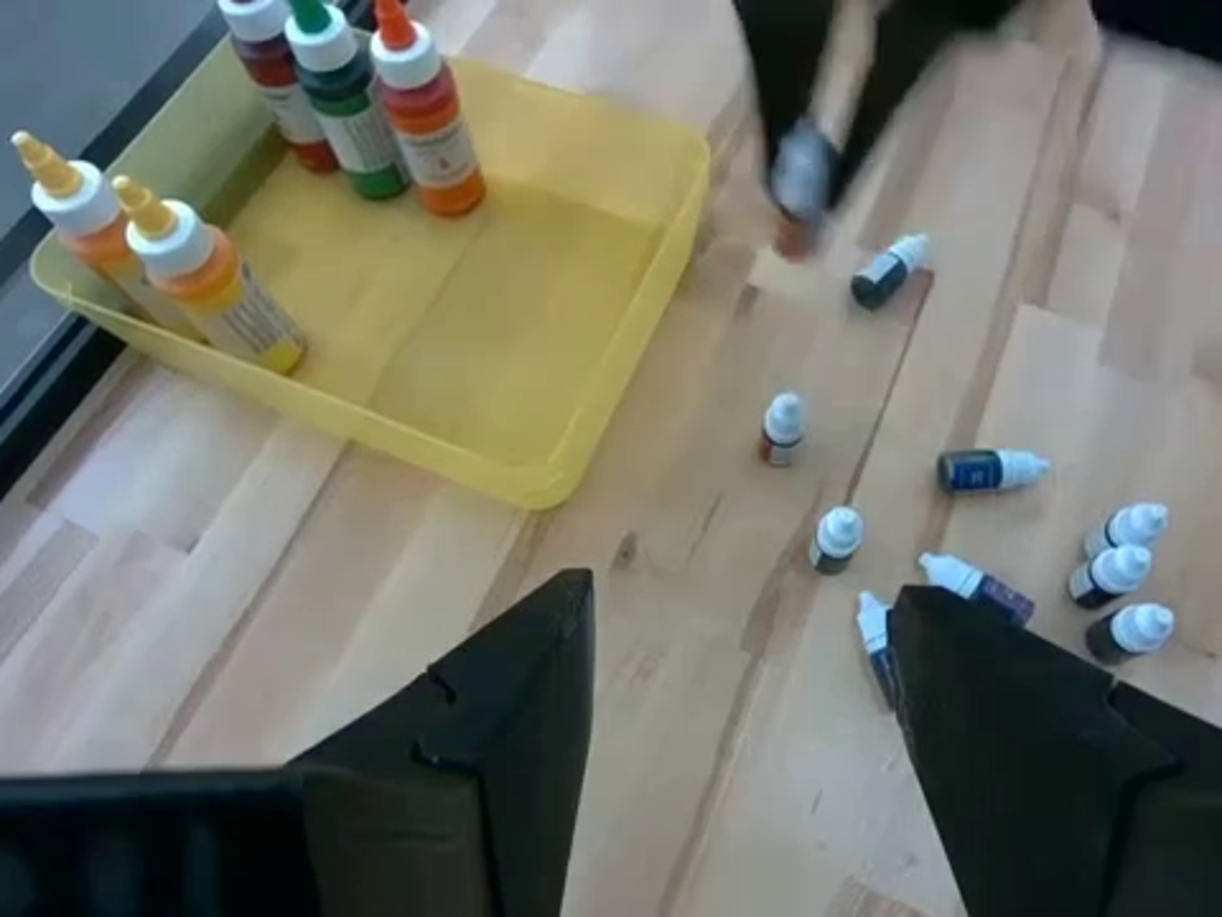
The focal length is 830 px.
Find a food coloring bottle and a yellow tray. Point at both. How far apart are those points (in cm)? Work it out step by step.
Food coloring bottle: at (187, 250), depth ≈ 32.3 cm
Yellow tray: at (479, 317), depth ≈ 41.6 cm
Difference in the image plane ≈ 9.4 cm
Depth difference = 41.6 - 32.3 = 9.3 cm
Distance = √(difference in the image plane² + depth difference²) = √(9.4² + 9.3²) = 13.2 cm
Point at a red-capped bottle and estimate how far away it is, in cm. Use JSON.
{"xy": [258, 62], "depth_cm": 38.8}
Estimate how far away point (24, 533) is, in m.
0.372
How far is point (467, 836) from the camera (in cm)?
5.5
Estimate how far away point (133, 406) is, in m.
0.397
